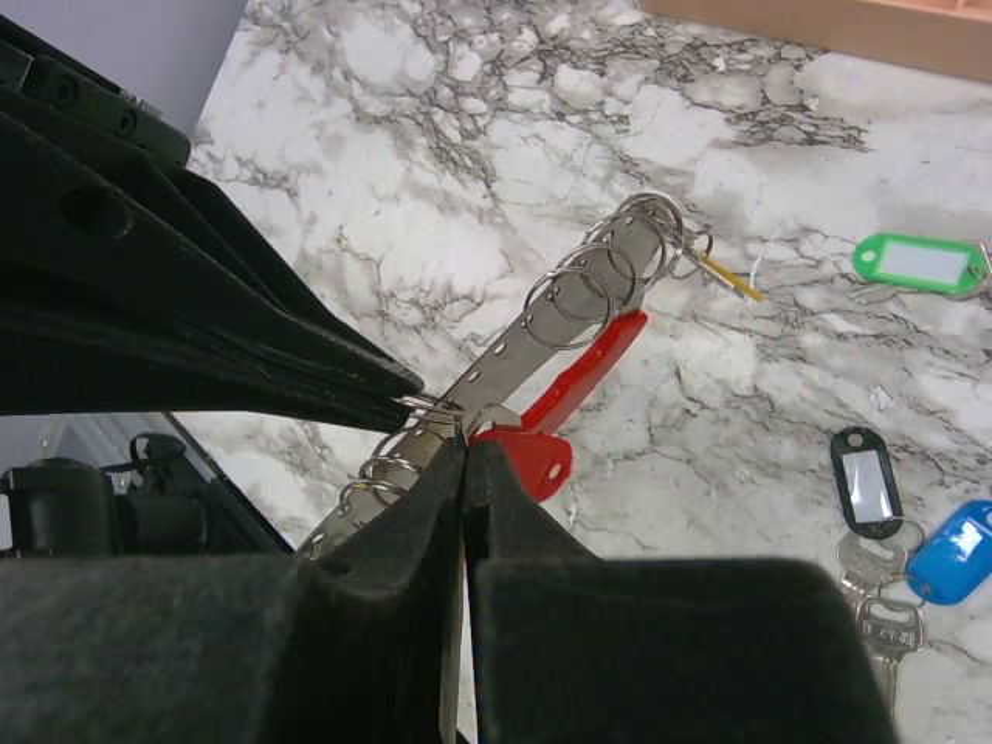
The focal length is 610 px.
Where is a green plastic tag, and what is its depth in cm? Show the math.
Location: (946, 267)
Opposite edges: (918, 289), (924, 238)
Apparent size = √((924 - 918)² + (289 - 238)²) = 51 px
Actual size ≈ 2.3 cm
Depth = focal length × actual size / apparent size = 610 × 2.3 / 51 = 27.5 cm
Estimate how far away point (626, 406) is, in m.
0.327
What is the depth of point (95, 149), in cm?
11.8
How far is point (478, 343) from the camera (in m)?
0.381
